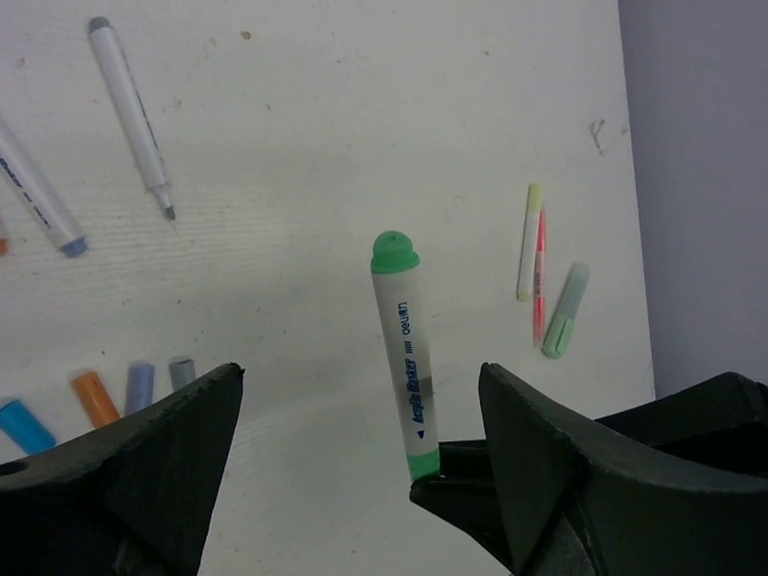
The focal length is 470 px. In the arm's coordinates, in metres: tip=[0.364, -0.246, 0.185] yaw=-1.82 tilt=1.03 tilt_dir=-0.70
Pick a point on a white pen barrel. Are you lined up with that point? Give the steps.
White pen barrel: at (105, 42)
Where the gripper would land if it went straight down: (207, 339)
Error right in the picture ≈ -0.061 m
Error up in the picture ≈ 0.163 m
Picture right, in the arm's axes = (cos(yaw), sin(yaw)) = (cos(-1.82), sin(-1.82)) = (-0.247, -0.969)
Picture up, in the arm's axes = (-sin(yaw), cos(yaw)) = (0.969, -0.247)
Move = error right * picture right + error up * picture up = -0.061 * (-0.247, -0.969) + 0.163 * (0.969, -0.247) = (0.173, 0.019) m
Goal = tip + move = (0.364, -0.246) + (0.173, 0.019) = (0.537, -0.227) m
Length of the move = sqrt(0.173^2 + 0.019^2) = 0.174 m
Lined up (within 0.02 m)? 0.174 >= 0.02, so no
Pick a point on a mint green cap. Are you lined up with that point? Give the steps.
Mint green cap: at (396, 257)
Where the gripper would land if it went straight down: (207, 339)
Error right in the picture ≈ -0.007 m, ignoring height (the point only appears right of the landing spot because of the viewpoint)
Error up in the picture ≈ 0.033 m
Picture right, in the arm's axes = (cos(yaw), sin(yaw)) = (cos(-1.82), sin(-1.82)) = (-0.247, -0.969)
Picture up, in the arm's axes = (-sin(yaw), cos(yaw)) = (0.969, -0.247)
Move = error right * picture right + error up * picture up = -0.007 * (-0.247, -0.969) + 0.033 * (0.969, -0.247) = (0.034, -0.001) m
Goal = tip + move = (0.364, -0.246) + (0.034, -0.001) = (0.398, -0.247) m
Length of the move = sqrt(0.034^2 + (-0.001)^2) = 0.034 m
Lined up (within 0.02 m)? 0.034 >= 0.02, so no
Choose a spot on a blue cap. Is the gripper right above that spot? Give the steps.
Blue cap: at (19, 425)
Where the gripper would land if it went straight down: (207, 339)
Error right in the picture ≈ -0.091 m
Error up in the picture ≈ -0.039 m
Picture right, in the arm's axes = (cos(yaw), sin(yaw)) = (cos(-1.82), sin(-1.82)) = (-0.247, -0.969)
Picture up, in the arm's axes = (-sin(yaw), cos(yaw)) = (0.969, -0.247)
Move = error right * picture right + error up * picture up = -0.091 * (-0.247, -0.969) + (-0.039) * (0.969, -0.247) = (-0.015, 0.098) m
Goal = tip + move = (0.364, -0.246) + (-0.015, 0.098) = (0.349, -0.148) m
Length of the move = sqrt((-0.015)^2 + 0.098^2) = 0.099 m
Lined up (within 0.02 m)? 0.099 >= 0.02, so no
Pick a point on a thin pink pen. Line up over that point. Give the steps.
Thin pink pen: at (540, 300)
Where the gripper would land if it went straight down: (207, 339)
Error right in the picture ≈ 0.339 m
Error up in the picture ≈ 0.031 m
Picture right, in the arm's axes = (cos(yaw), sin(yaw)) = (cos(-1.82), sin(-1.82)) = (-0.247, -0.969)
Picture up, in the arm's axes = (-sin(yaw), cos(yaw)) = (0.969, -0.247)
Move = error right * picture right + error up * picture up = 0.339 * (-0.247, -0.969) + 0.031 * (0.969, -0.247) = (-0.054, -0.336) m
Goal = tip + move = (0.364, -0.246) + (-0.054, -0.336) = (0.310, -0.582) m
Length of the move = sqrt((-0.054)^2 + (-0.336)^2) = 0.340 m
Lined up to begin with (within 0.02 m)? 0.340 >= 0.02, so no
